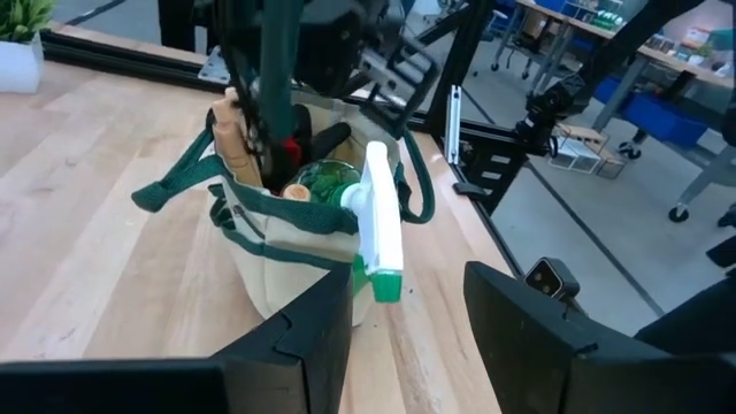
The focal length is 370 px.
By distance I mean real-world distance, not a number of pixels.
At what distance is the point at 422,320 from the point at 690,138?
4.152 metres

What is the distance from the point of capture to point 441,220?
0.518 meters

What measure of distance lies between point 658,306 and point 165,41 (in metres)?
2.574

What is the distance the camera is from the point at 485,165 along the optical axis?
0.813 meters

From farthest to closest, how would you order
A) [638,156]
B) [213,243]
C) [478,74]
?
[478,74] > [638,156] > [213,243]

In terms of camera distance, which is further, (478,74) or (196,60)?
(478,74)

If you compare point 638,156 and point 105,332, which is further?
point 638,156

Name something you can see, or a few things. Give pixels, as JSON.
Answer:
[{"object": "spray bottle", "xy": [377, 224]}]

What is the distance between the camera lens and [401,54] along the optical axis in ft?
0.771

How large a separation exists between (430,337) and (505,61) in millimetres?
5758

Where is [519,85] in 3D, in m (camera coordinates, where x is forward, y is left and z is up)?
(5.070, -2.027, 1.713)

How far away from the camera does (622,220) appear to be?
2.787 meters

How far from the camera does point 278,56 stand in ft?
0.603

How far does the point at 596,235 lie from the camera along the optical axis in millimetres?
2501

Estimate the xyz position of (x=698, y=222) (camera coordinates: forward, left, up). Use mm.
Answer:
(3146, -2798, -99)

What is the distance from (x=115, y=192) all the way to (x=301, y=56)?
0.294 metres

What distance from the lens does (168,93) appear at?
0.590 metres

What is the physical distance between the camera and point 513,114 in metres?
3.947
